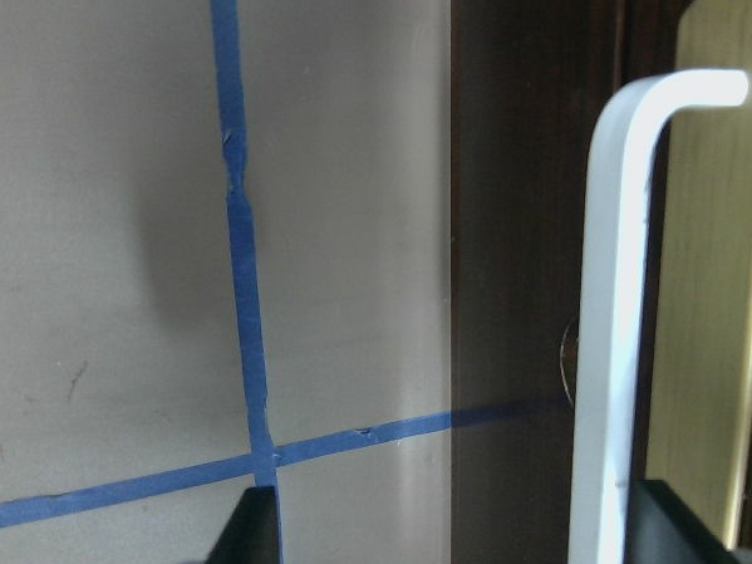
What's the image-vertical offset of the silver handle from the gripper's line in the wrist camera? Roughly is fine.
5 centimetres up.
Give me the in-plane correction for aiming the gripper at the brass plate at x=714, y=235. Roughly is fine.
6 centimetres to the right; 7 centimetres up.
How far is the silver handle displaced sideways from the gripper fingers? Roughly is fine.
4 centimetres to the right.
